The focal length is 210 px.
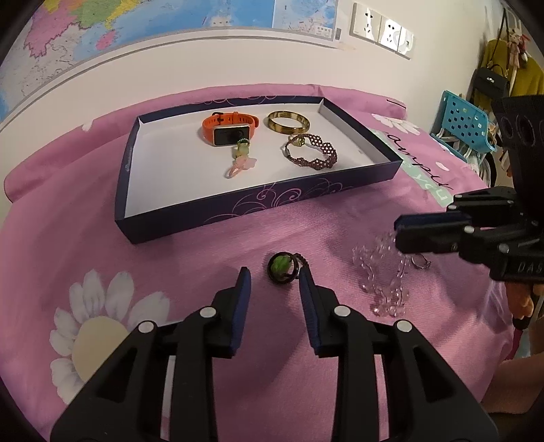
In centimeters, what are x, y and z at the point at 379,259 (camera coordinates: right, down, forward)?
(8.7, 3.3, 15.5)

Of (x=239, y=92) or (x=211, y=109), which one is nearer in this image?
(x=211, y=109)

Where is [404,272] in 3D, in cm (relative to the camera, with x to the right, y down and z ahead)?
(11.0, 4.5, 14.8)

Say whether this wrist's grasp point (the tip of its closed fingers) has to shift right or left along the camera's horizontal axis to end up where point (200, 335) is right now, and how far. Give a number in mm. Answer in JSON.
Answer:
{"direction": "left", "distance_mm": 26}

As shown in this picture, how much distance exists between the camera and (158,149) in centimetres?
21.2

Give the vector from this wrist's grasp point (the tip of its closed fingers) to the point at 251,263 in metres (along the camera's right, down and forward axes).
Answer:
(-0.016, -0.004, 0.014)

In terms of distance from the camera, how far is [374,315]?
0.123 meters

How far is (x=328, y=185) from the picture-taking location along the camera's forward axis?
0.187m

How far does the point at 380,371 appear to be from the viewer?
9.6 cm

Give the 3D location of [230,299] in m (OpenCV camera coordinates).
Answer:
(-0.020, 0.037, 0.090)

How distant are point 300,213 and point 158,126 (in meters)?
0.224

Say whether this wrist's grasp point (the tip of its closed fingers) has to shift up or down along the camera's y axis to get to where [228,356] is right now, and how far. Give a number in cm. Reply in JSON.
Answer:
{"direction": "down", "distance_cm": 1.7}

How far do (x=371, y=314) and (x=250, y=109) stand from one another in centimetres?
29.2

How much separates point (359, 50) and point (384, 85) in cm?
14.4

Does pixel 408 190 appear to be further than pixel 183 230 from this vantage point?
Yes

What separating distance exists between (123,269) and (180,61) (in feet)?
1.025

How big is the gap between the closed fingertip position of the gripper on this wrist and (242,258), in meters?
0.028

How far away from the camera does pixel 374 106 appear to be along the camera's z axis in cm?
43.5

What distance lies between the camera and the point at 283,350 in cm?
10.6

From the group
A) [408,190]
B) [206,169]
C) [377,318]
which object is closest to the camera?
[377,318]

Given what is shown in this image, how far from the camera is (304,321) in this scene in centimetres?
12.0

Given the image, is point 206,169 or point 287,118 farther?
point 287,118

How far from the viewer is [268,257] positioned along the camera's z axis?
5.87 inches

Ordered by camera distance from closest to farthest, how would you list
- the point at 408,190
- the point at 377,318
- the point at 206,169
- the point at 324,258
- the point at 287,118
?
the point at 377,318
the point at 324,258
the point at 206,169
the point at 408,190
the point at 287,118

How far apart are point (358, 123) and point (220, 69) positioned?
241 mm

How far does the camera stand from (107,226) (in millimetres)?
146

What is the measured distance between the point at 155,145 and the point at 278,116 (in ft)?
0.596
